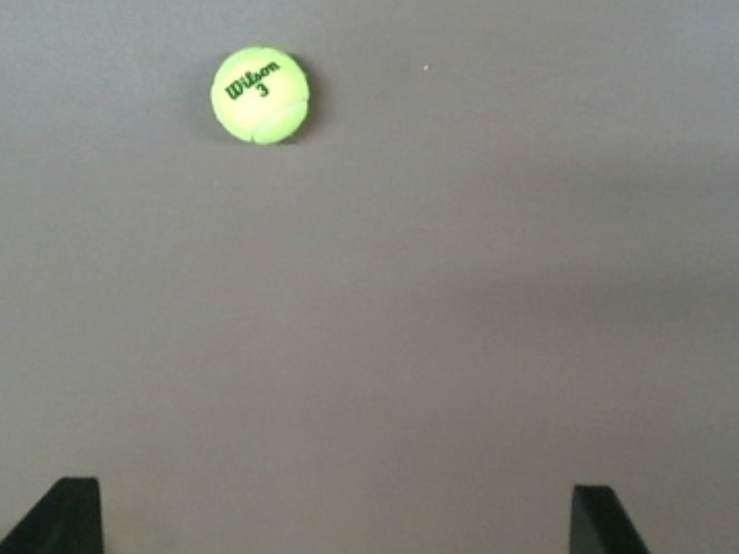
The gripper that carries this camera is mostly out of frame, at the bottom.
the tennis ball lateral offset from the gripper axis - Left: 8 cm
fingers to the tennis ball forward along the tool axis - 40 cm
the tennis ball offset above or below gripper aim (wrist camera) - Up: 12 cm
